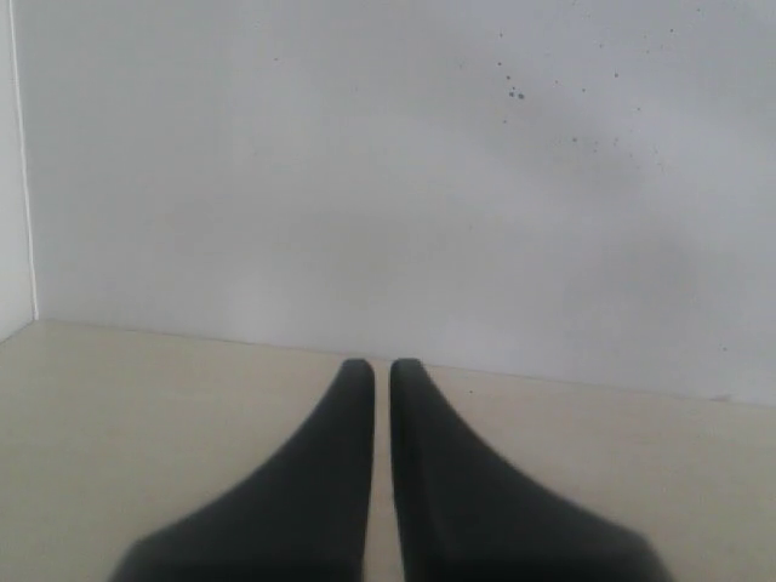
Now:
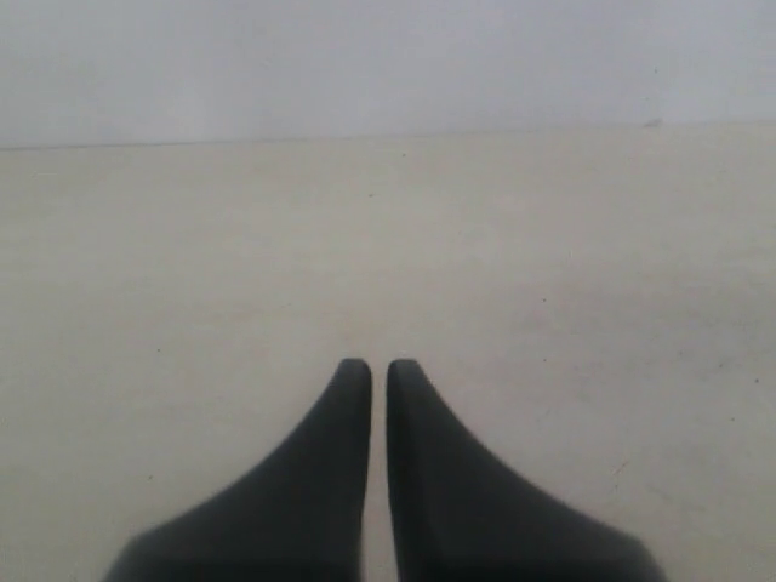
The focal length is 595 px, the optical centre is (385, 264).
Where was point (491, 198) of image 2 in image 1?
[545, 466]
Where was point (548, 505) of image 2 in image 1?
on the gripper
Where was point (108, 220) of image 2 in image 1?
[184, 422]
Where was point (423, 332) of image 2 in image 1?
out of view
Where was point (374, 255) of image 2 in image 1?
hidden
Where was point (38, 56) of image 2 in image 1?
[165, 262]
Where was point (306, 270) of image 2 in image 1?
hidden
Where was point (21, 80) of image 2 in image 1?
[144, 278]
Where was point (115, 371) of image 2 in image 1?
out of view
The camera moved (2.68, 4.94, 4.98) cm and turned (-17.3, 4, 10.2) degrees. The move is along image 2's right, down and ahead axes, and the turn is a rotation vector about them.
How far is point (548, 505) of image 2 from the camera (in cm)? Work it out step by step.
Same point in image 1: it moves with the camera, so can't triangulate
Estimated depth ≈ 6.7 cm
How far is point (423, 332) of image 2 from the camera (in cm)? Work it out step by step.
Same point in image 1: out of view, so can't triangulate
Estimated depth ≈ 40.5 cm
